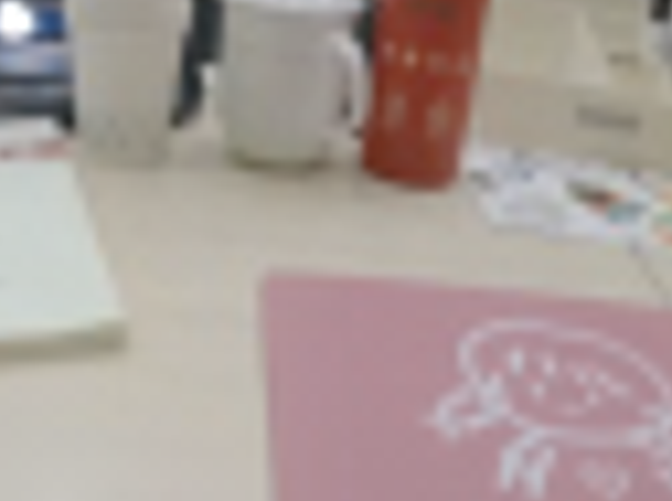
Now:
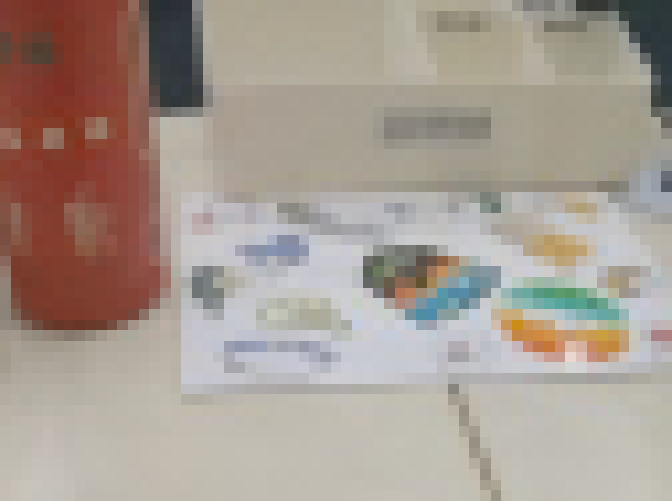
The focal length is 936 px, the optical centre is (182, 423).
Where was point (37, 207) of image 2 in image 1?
[411, 103]
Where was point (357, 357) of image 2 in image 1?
[578, 228]
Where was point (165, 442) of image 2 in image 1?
[484, 243]
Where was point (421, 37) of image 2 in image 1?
[602, 61]
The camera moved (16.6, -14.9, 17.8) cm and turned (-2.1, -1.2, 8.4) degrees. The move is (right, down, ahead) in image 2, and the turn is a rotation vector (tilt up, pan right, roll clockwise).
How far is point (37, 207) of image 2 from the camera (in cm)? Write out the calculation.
In image 1: (411, 103)
Lens distortion: too large to triangulate
Depth by eye: about 32.3 cm
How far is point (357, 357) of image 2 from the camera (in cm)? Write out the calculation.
In image 1: (578, 228)
Lens distortion: too large to triangulate
Depth by eye: about 33.2 cm
